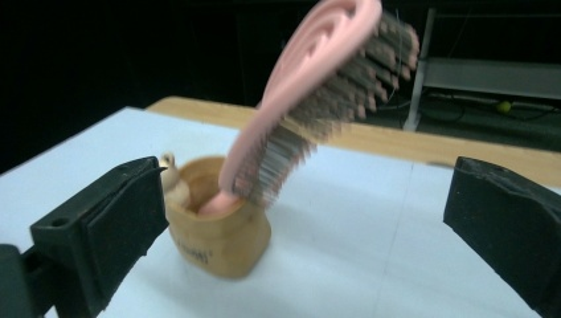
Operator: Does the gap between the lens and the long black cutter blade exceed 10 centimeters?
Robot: no long black cutter blade visible
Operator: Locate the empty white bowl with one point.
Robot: not in the image
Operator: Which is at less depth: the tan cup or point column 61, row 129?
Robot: tan cup
